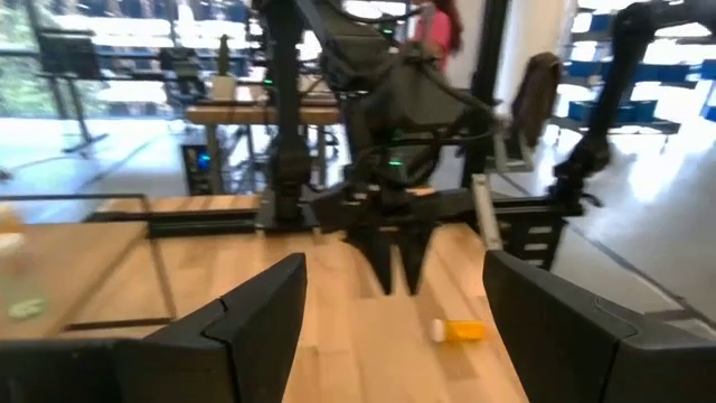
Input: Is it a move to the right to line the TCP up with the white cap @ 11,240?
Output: No.
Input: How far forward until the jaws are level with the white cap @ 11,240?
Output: About 13.3 cm.
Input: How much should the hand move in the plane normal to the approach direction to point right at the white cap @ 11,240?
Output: 25.9 cm left, then 5.5 cm down.
